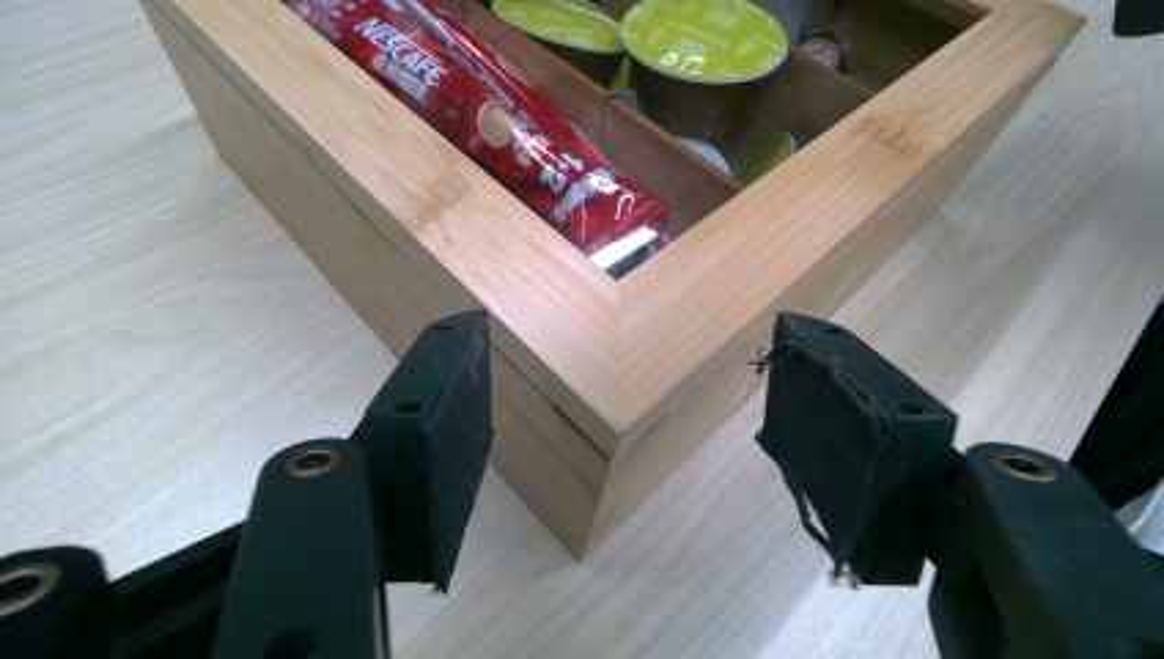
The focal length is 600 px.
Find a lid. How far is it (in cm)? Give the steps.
Position in the image: (701, 39)
Edges: (624, 41), (786, 41)
Span in the image = 786 − 624 = 162 px
Physical span ≈ 5.2 cm
Distance from the camera = focal length × physical span ÷ span in the image = 600 × 5.2 ÷ 162 = 19.3 cm
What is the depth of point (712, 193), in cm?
16.0
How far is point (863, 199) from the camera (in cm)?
14.0
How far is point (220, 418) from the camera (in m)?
0.19
